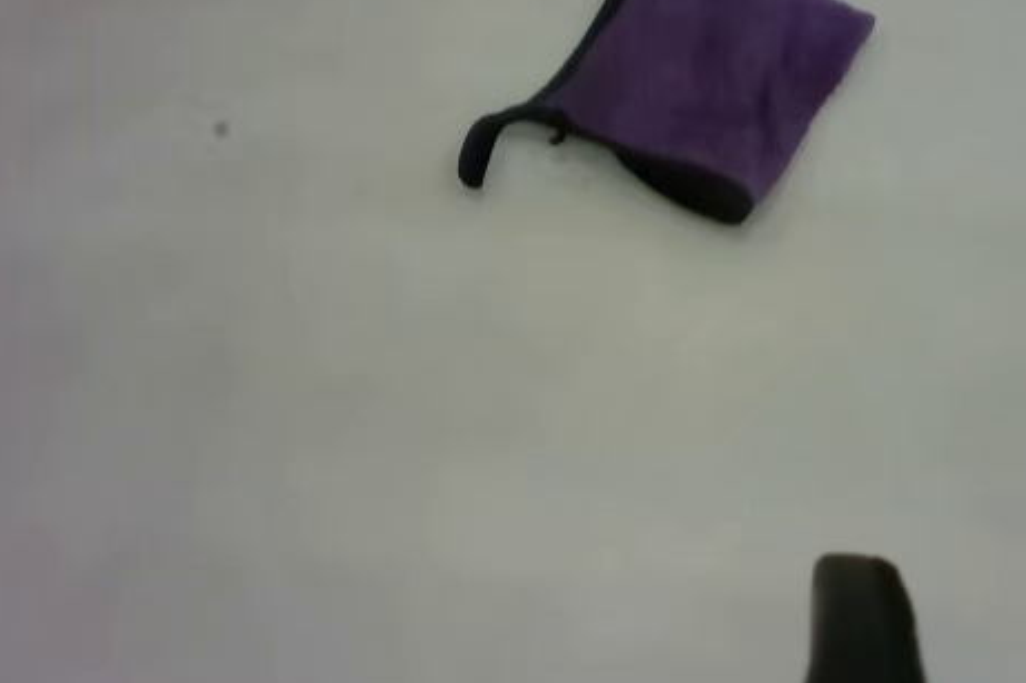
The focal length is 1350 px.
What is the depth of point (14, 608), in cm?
46.6
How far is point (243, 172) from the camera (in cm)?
55.4
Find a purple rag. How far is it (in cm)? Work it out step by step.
Position in the image: (706, 65)
Endpoints: (582, 45), (781, 172)
Apparent size = √((781 - 582)² + (172 - 45)²) = 236 px
Real size ≈ 10.3 cm
Depth = focal length × real size / apparent size = 1350 × 10.3 / 236 = 58.9 cm
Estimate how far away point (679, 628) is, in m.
0.469
